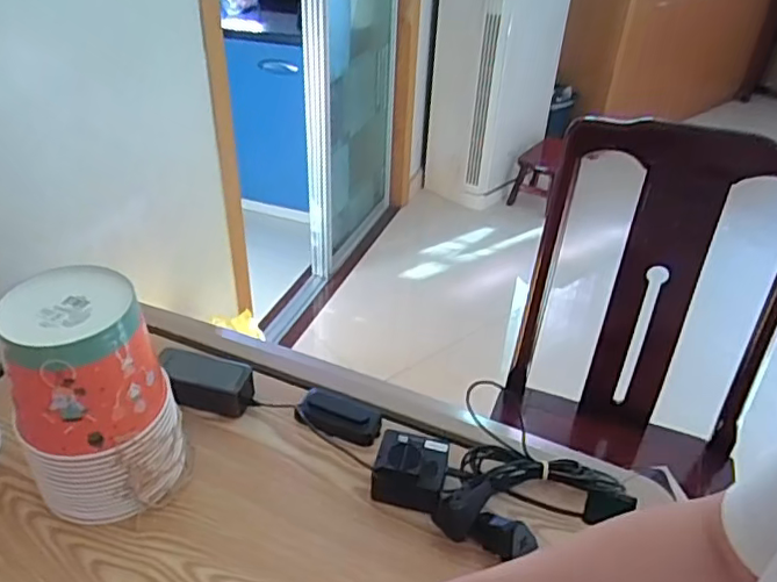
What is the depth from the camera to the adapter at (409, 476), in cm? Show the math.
Opposite edges: (418, 435), (400, 507)
True size across the view: about 8.4 cm
Size in the image = sqrt((418 - 400)^2 + (507 - 435)^2) = 74 px
Focal length: about 650 px
Distance from the camera = focal length * true size / size in the image = 650 * 8.4 / 74 = 73.8 cm
